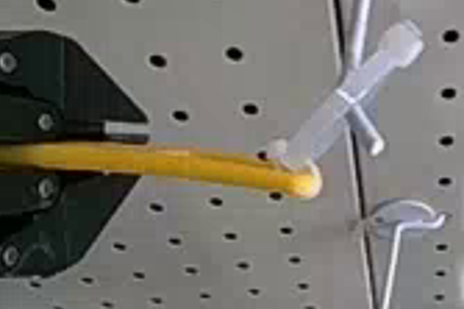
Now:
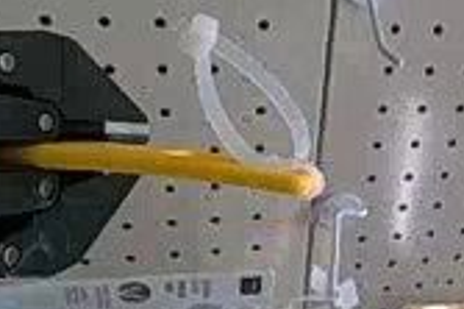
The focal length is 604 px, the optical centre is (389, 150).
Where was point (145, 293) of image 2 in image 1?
out of view
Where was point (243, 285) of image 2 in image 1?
out of view
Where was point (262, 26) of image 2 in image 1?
out of view
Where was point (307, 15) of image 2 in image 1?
out of view
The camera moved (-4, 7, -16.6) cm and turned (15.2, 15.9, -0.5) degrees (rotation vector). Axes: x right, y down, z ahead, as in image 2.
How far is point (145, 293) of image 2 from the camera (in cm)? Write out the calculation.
Same point in image 1: out of view, so can't triangulate
Depth ≈ 32.7 cm
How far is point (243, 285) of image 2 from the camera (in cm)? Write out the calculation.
Same point in image 1: out of view, so can't triangulate
Depth ≈ 34.1 cm
